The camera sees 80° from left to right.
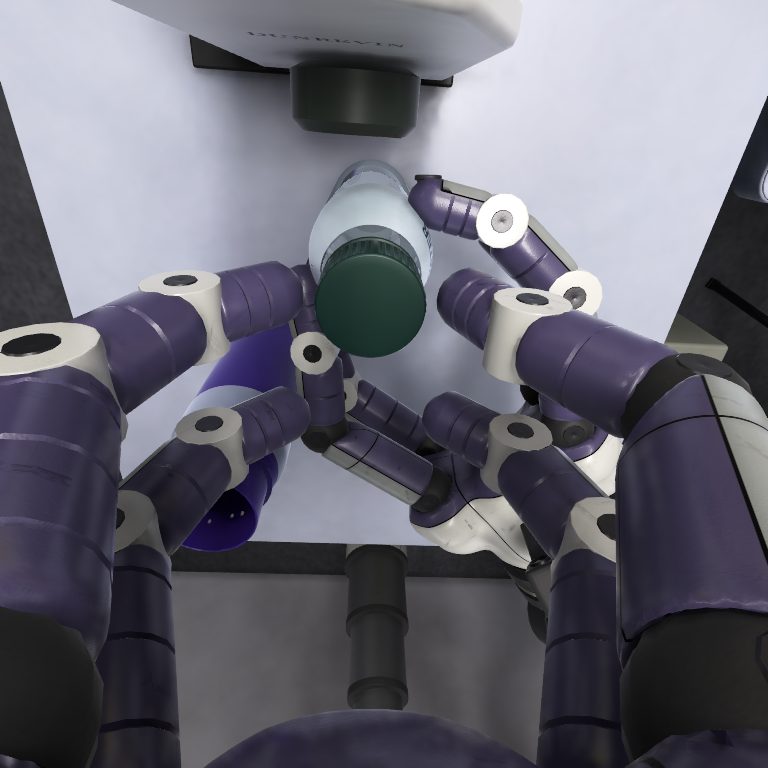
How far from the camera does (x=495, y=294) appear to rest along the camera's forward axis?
6.06 inches

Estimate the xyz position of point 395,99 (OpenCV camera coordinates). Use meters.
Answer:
(0.006, -0.154, 0.246)

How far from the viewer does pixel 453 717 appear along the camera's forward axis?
4.659 ft

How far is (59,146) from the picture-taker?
0.368m

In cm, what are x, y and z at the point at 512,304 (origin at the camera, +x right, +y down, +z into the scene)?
(4.1, -2.6, 14.6)

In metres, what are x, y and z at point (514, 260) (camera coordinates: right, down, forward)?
(0.066, -0.063, 0.230)

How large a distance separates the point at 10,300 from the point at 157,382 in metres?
1.453

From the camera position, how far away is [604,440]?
10.30 inches

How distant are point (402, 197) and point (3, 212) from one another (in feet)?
4.329

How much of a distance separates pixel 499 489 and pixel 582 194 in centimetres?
31.8

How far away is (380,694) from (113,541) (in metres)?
1.029

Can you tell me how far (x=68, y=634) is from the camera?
0.191 ft

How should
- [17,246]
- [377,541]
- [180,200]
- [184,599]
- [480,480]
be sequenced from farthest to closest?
[184,599] → [17,246] → [377,541] → [180,200] → [480,480]

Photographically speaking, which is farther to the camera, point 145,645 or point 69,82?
point 69,82

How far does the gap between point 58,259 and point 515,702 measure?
1.717 metres

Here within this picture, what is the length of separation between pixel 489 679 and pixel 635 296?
60.26 inches

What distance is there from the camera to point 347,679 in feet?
4.906

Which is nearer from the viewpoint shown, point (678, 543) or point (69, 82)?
point (678, 543)

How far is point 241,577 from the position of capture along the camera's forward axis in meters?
1.793

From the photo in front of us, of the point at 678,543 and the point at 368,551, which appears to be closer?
the point at 678,543

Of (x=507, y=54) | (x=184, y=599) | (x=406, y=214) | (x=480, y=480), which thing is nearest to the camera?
(x=406, y=214)

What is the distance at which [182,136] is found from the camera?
36.6 cm

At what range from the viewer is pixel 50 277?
1187 mm
